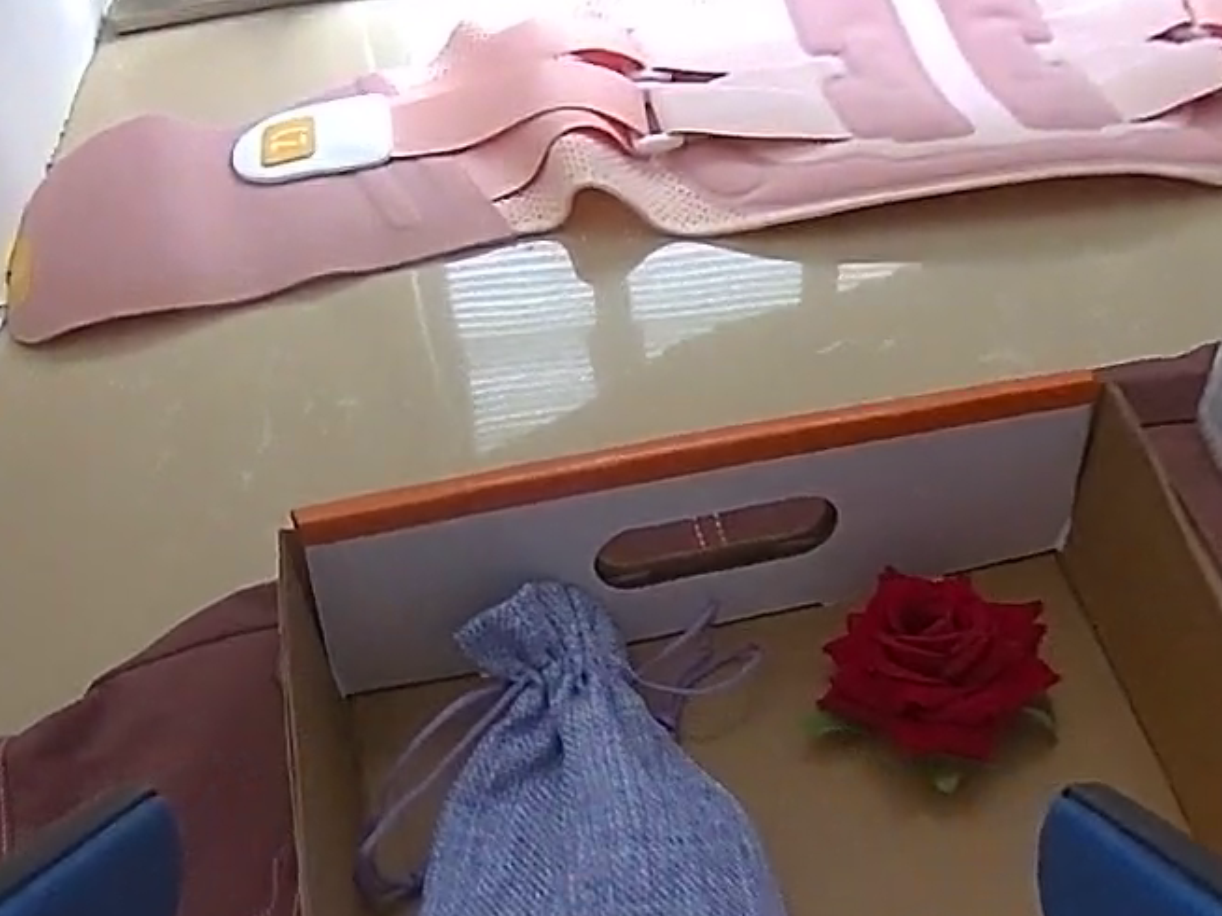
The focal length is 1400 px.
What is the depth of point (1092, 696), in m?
0.377
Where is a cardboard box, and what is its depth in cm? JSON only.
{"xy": [1032, 485], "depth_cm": 38.9}
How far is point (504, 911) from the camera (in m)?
0.307
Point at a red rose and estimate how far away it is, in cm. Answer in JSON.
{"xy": [939, 663], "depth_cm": 35.0}
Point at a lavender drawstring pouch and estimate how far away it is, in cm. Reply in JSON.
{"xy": [597, 915], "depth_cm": 30.2}
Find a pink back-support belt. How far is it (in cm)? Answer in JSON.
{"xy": [834, 64], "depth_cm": 60.7}
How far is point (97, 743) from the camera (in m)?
0.371
